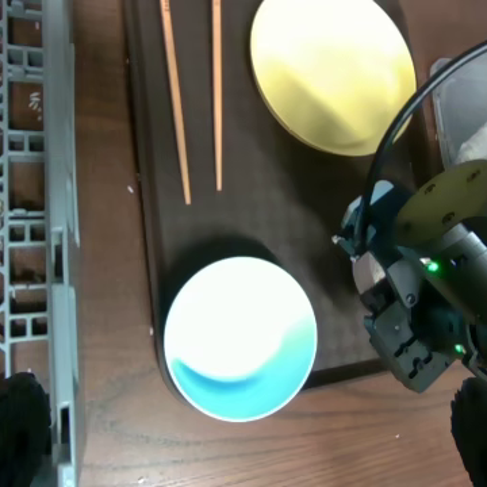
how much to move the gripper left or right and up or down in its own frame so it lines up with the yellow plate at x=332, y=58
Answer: 3.3in right, 1.8in up.
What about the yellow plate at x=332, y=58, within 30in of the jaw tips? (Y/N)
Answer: Y.
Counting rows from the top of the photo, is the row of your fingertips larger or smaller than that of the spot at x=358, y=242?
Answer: Larger.
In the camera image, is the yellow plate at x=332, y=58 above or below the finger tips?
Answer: Above.
